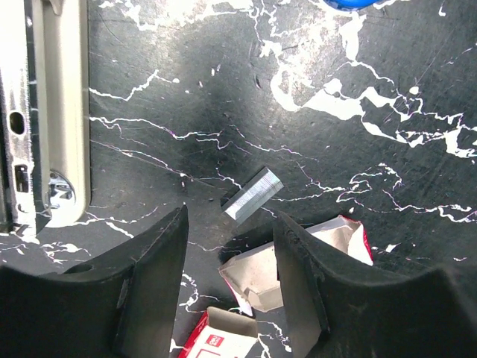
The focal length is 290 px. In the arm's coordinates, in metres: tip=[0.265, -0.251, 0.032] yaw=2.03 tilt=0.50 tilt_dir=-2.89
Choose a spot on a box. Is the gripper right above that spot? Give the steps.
Box: at (224, 333)
Spot straight below the gripper: (226, 203)
Error right in the image ≈ -0.003 m
Error up in the image ≈ -0.085 m
Image right, in the arm's axes = (cos(yaw), sin(yaw)) = (cos(2.03), sin(2.03)) = (-0.443, 0.896)
Image up, in the arm's axes = (-sin(yaw), cos(yaw)) = (-0.896, -0.443)
Move = error right × image right + error up × image up = -0.003 × (-0.443, 0.896) + (-0.085) × (-0.896, -0.443) = (0.077, 0.035) m
Goal = tip + move = (0.265, -0.251) + (0.077, 0.035) = (0.342, -0.216) m
Length of the move = √(0.077² + 0.035²) = 0.085 m
Lined up (within 0.02 m)? 0.085 ≥ 0.02, so no
